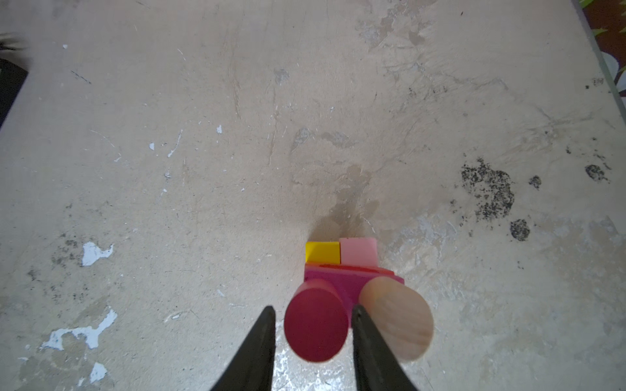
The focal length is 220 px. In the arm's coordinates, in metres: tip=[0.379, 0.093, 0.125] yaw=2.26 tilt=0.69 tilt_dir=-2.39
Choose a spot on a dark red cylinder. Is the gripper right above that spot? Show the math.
Dark red cylinder: pixel (316, 325)
Spot straight below the gripper: (310, 317)
Gap right in the image ≈ 0.003 m
Gap up in the image ≈ -0.003 m
Image right, in the arm's axes = (cos(yaw), sin(yaw)) = (cos(2.26), sin(2.26)) = (-0.636, 0.772)
Image up, in the arm's axes = (-sin(yaw), cos(yaw)) = (-0.772, -0.636)
Move = gap right × image right + gap up × image up = 0.003 × (-0.636, 0.772) + (-0.003) × (-0.772, -0.636) = (0.000, 0.004) m
Target = tip + move = (0.379, 0.093) + (0.000, 0.004) = (0.379, 0.097) m
Distance to move = √(0.000² + 0.004²) = 0.004 m
Lined up (within 0.02 m)? 0.004 < 0.02, so yes
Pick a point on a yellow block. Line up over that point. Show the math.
Yellow block: pixel (322, 252)
Spot straight below the gripper: (310, 317)
Gap right in the image ≈ 0.006 m
Gap up in the image ≈ 0.025 m
Image right, in the arm's axes = (cos(yaw), sin(yaw)) = (cos(2.26), sin(2.26)) = (-0.636, 0.772)
Image up, in the arm's axes = (-sin(yaw), cos(yaw)) = (-0.772, -0.636)
Move = gap right × image right + gap up × image up = 0.006 × (-0.636, 0.772) + 0.025 × (-0.772, -0.636) = (-0.023, -0.011) m
Target = tip + move = (0.379, 0.093) + (-0.023, -0.011) = (0.356, 0.082) m
Distance to move = √((-0.023)² + (-0.011)²) = 0.025 m
Lined up already (within 0.02 m)? 0.025 ≥ 0.02, so no
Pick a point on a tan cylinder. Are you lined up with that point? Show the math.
Tan cylinder: pixel (396, 318)
Spot straight below the gripper: (310, 317)
Gap right in the image ≈ 0.039 m
Gap up in the image ≈ -0.001 m
Image right, in the arm's axes = (cos(yaw), sin(yaw)) = (cos(2.26), sin(2.26)) = (-0.636, 0.772)
Image up, in the arm's axes = (-sin(yaw), cos(yaw)) = (-0.772, -0.636)
Move = gap right × image right + gap up × image up = 0.039 × (-0.636, 0.772) + (-0.001) × (-0.772, -0.636) = (-0.024, 0.031) m
Target = tip + move = (0.379, 0.093) + (-0.024, 0.031) = (0.355, 0.124) m
Distance to move = √((-0.024)² + 0.031²) = 0.039 m
Lined up (within 0.02 m)? 0.039 ≥ 0.02, so no
